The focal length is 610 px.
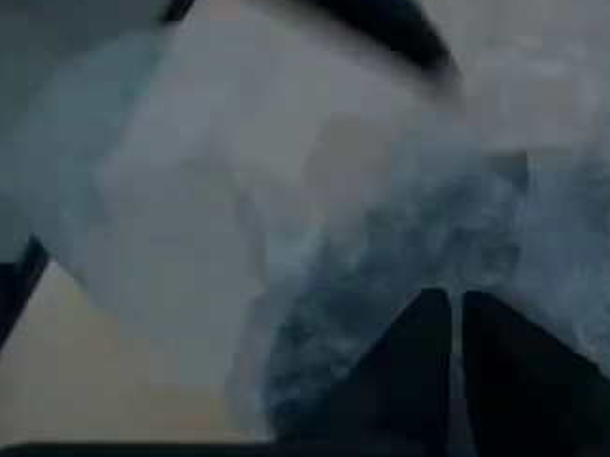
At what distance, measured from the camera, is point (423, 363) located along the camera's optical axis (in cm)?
7.4

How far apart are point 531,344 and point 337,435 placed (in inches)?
1.31

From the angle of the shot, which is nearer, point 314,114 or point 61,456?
point 61,456

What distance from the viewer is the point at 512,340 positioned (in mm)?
80

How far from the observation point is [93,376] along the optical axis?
24.1 centimetres

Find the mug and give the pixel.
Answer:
(410, 227)

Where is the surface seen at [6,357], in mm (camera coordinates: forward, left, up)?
(259, 115, -50)

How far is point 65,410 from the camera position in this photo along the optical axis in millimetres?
236

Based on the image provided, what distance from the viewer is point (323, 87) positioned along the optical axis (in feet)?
0.901

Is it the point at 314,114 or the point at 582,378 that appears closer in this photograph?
the point at 582,378

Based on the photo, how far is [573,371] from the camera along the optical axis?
0.231ft

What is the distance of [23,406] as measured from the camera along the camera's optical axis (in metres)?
0.243

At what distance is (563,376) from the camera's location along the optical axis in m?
0.069

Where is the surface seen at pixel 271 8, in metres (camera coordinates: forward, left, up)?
(0.313, 0.016, 0.111)

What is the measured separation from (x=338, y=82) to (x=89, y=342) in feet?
0.485
